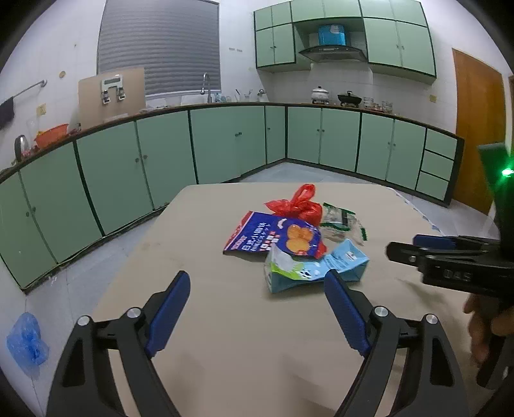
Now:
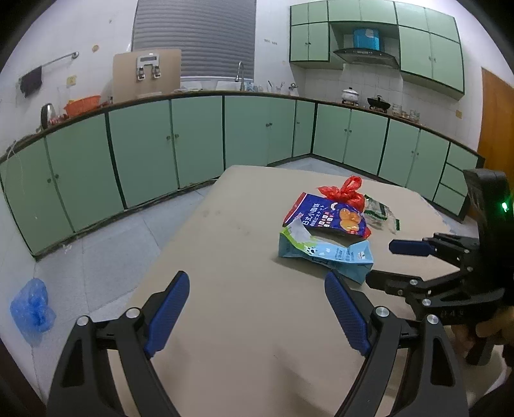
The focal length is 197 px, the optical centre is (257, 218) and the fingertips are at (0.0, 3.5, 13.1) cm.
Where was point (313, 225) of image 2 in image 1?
[254, 250]
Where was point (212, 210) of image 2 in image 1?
[152, 243]
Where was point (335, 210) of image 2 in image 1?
[283, 228]
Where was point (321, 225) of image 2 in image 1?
[263, 248]
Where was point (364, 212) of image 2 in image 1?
[320, 225]
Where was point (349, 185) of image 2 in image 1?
[300, 196]
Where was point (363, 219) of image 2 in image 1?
[318, 235]
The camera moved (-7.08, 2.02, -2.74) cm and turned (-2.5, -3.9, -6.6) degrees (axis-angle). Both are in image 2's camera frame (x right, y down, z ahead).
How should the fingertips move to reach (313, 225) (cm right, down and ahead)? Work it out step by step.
In image 1: (254, 250)
Lens distortion: small
With the camera's turn undone = (254, 250) rotated by (2.5, 3.9, 6.6) degrees = (264, 241)
Shift in x = 264 − 313 = -49 px
Pixels from centre = 264 − 257 = 7 px
Depth = (focal length × move right − pixels from centre × move ahead) ÷ shift = (197 × (-7.08) − 7 × (-2.74)) ÷ (-49) = (-1394.76 − (-19.18)) ÷ (-49) = -1375.58 ÷ (-49) = 28.1 cm
Right of the camera ≈ 8.2 cm
Down from the camera ≈ 1.1 cm
From the fingertips = (right, down, depth) − fingertips = (8.2, 1.1, 28.1) − (0.0, 3.5, 13.1) = (8.2, -2.4, 15.0) cm
Between the fingers? no
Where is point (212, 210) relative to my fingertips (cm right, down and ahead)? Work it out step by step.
In image 1: (152, 243)
Lens distortion: too large to triangulate
Depth by eye ≈ 32.2 cm
Right of the camera = (x − centre x) × depth ÷ focal length = (212 − 257) × 32.2 ÷ 197 = -7.4 cm
Down from the camera = (y − centre y) × depth ÷ focal length = (210 − 218) × 32.2 ÷ 197 = -1.3 cm
From the fingertips = (right, down, depth) − fingertips = (-7.4, -1.3, 32.2) − (0.0, 3.5, 13.1) = (-7.4, -4.8, 19.1) cm
Between the fingers? no
